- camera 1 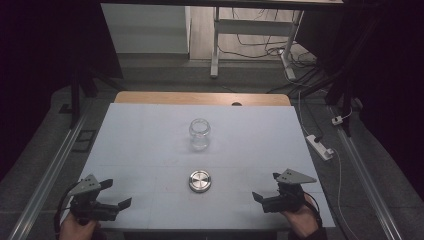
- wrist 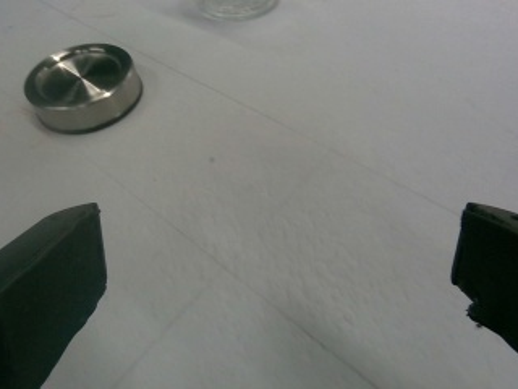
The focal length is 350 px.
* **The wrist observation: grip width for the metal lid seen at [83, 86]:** 6.6 cm
